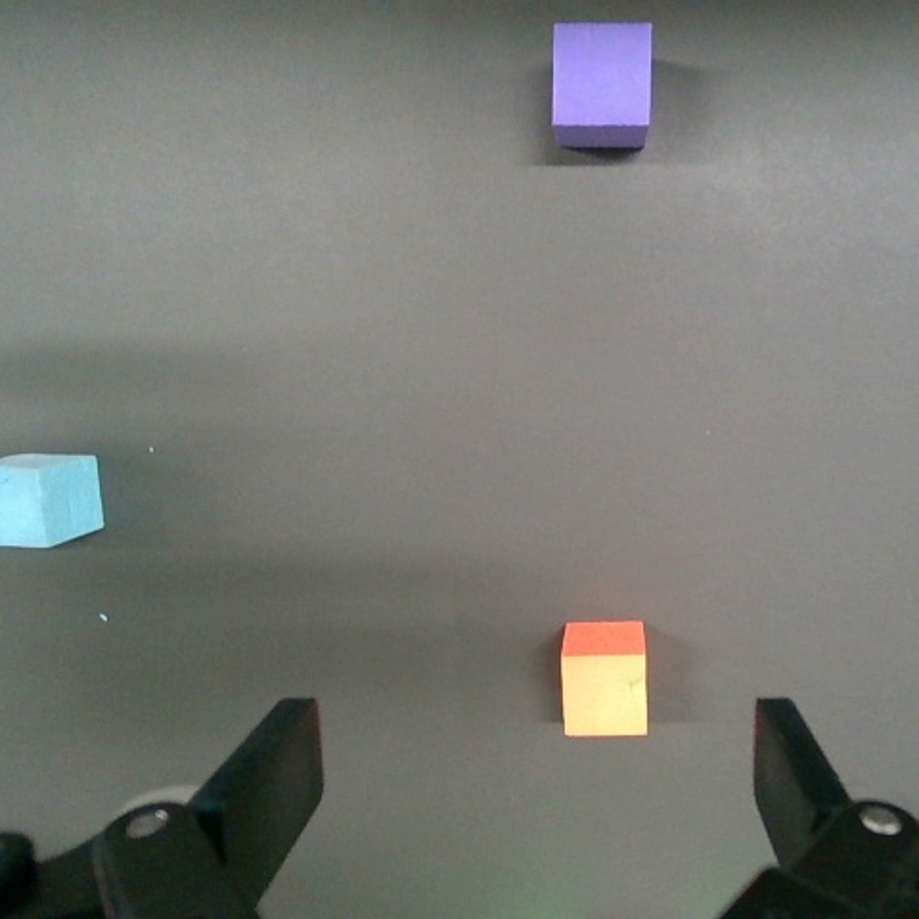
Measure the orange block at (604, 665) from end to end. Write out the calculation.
Actual span ≈ 8.3 cm
Opposite edges: (604, 621), (604, 736)
Span in the image = 736 - 621 = 115 px
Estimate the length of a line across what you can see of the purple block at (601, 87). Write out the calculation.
Actual span ≈ 6.1 cm
Opposite edges: (552, 87), (651, 87)
Span in the image = 651 - 552 = 99 px
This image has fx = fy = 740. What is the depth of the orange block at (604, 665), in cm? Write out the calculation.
Depth = focal length · actual span / span in the image = 740 · 8.3 / 115 = 53.4 cm
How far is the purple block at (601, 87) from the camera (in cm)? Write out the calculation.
Depth = focal length · actual span / span in the image = 740 · 6.1 / 99 = 45.6 cm
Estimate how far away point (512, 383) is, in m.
0.548
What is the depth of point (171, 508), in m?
0.581
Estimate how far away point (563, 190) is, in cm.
52.1
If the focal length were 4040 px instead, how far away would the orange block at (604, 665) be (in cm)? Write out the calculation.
Depth = focal length · actual span / span in the image = 4040 · 8.3 / 115 = 291.6 cm
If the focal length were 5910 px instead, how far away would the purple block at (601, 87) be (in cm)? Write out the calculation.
Depth = focal length · actual span / span in the image = 5910 · 6.1 / 99 = 364.2 cm
